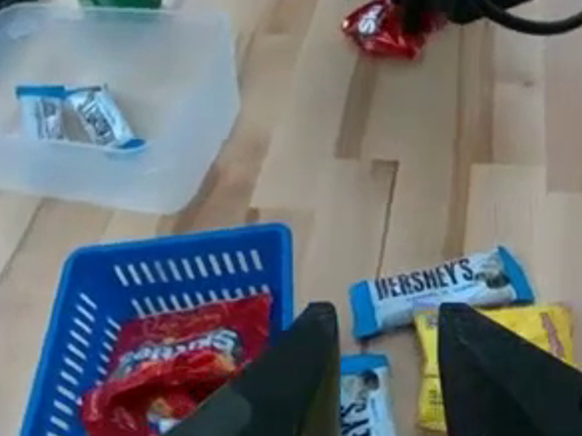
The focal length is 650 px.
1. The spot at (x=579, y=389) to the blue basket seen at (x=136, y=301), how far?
29.7 centimetres
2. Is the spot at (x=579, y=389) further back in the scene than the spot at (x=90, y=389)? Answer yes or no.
no
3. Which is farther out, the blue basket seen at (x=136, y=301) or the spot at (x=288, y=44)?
the spot at (x=288, y=44)
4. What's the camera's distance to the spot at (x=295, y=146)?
42.4 centimetres
